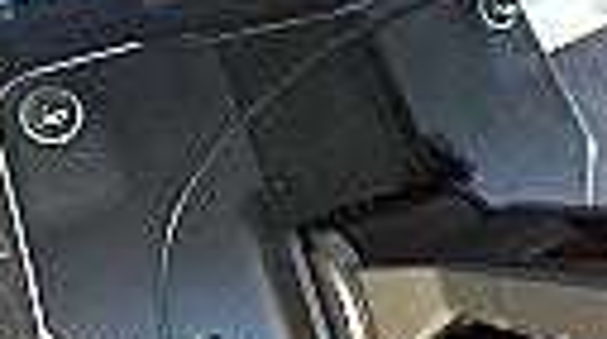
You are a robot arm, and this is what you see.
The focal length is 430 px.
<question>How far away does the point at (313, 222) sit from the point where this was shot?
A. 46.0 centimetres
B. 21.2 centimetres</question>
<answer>A</answer>
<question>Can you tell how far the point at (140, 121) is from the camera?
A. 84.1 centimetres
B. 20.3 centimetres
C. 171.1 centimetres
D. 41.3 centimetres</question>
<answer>D</answer>
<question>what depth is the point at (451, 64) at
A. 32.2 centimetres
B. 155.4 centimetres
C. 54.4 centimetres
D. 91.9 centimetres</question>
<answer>C</answer>
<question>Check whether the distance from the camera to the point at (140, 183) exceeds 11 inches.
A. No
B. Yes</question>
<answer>B</answer>
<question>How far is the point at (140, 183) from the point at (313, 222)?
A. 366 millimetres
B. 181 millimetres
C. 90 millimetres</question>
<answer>B</answer>
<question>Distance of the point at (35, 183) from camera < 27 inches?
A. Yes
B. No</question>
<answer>A</answer>
